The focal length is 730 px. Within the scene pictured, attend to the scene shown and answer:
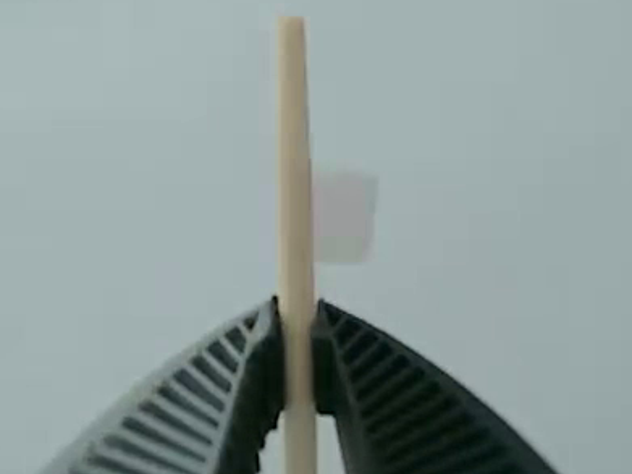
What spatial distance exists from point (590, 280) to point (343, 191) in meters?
0.19

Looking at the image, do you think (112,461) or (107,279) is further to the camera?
(107,279)

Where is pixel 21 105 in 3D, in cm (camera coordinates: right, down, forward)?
(-15.7, -7.1, 39.9)

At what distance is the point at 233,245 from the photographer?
43.6cm

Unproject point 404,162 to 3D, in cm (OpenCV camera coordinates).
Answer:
(5.6, -4.7, 45.7)

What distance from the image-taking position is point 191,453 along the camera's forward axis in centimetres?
9.2

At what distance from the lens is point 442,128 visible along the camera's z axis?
460 millimetres

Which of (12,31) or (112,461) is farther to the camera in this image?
(12,31)

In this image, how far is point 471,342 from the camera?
0.48m

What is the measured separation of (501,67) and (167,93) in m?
0.21

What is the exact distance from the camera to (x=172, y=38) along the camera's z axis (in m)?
0.41

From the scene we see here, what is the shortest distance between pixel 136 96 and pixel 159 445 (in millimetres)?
346

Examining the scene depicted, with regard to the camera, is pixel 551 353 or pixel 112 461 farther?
pixel 551 353

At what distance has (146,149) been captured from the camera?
1.369ft

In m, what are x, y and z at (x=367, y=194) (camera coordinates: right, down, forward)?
(0.032, -0.026, 0.452)

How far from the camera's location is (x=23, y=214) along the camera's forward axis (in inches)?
16.02

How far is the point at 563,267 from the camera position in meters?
0.49

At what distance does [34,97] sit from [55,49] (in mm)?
29

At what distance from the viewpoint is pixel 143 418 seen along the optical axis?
0.321 ft

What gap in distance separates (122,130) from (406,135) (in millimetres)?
171

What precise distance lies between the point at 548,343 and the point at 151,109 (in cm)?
30.1
